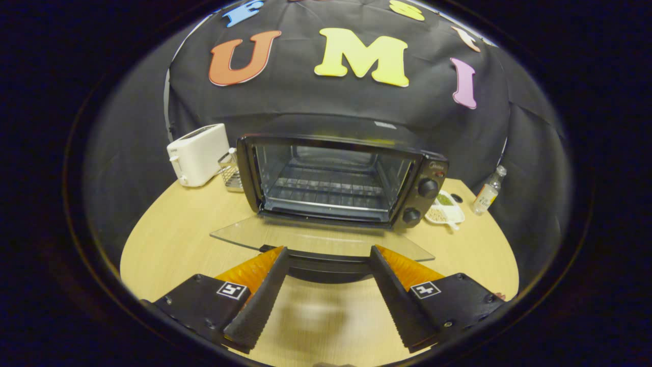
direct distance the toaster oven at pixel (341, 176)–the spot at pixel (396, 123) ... 0.372 m
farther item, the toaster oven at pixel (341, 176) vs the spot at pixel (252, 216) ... the toaster oven at pixel (341, 176)
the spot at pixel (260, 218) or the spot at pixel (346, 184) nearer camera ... the spot at pixel (260, 218)
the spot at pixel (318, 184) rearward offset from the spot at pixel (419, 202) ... 0.125 m
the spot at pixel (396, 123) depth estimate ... 0.567 m
